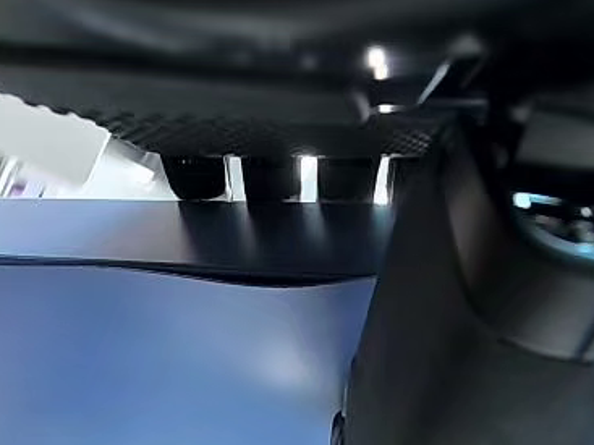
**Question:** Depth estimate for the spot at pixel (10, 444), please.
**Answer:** 159 mm

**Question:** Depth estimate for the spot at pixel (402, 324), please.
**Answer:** 60 mm

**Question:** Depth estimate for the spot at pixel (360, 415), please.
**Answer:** 69 mm

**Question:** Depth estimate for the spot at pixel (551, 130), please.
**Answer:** 52 mm

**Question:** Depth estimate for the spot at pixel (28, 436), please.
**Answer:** 155 mm

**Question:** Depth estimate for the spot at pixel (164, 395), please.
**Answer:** 132 mm

